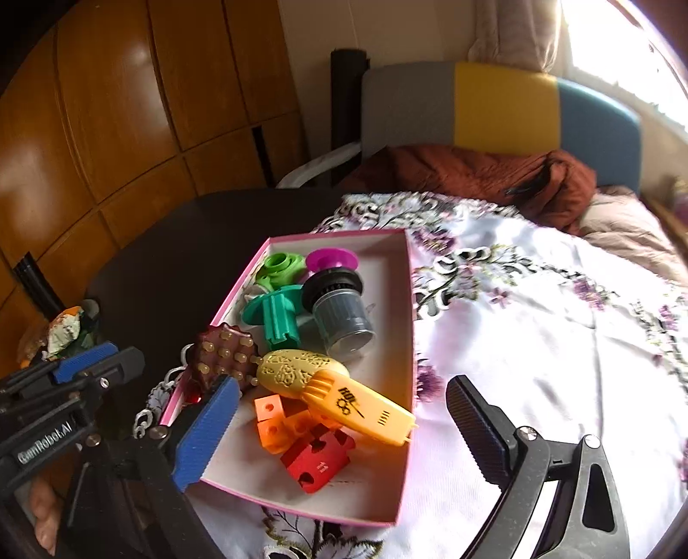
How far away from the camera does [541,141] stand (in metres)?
0.548

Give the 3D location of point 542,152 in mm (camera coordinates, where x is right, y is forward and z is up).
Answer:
(646, 564, 480)

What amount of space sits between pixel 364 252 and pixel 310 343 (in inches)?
5.74

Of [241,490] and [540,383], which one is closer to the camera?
[241,490]

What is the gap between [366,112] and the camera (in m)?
0.842

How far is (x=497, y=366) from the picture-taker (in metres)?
0.193

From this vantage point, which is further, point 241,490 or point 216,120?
point 216,120

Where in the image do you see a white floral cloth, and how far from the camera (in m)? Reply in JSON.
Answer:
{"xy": [537, 323], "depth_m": 0.215}

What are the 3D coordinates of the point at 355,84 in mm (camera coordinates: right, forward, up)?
(55, 842, 921)

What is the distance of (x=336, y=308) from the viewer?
0.205 meters

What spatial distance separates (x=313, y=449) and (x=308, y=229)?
34.1 centimetres

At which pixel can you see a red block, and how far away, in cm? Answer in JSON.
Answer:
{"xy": [318, 460], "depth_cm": 13.9}

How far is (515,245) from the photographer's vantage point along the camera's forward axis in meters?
0.306

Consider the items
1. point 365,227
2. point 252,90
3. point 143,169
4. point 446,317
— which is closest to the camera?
point 446,317

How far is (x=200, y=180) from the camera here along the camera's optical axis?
87.7 cm

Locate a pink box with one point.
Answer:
(407,327)

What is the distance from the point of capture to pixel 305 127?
4.153 feet

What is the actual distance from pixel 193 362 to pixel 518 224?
1.517ft

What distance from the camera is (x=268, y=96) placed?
98.3 cm

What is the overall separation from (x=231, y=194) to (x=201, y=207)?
9.8 centimetres
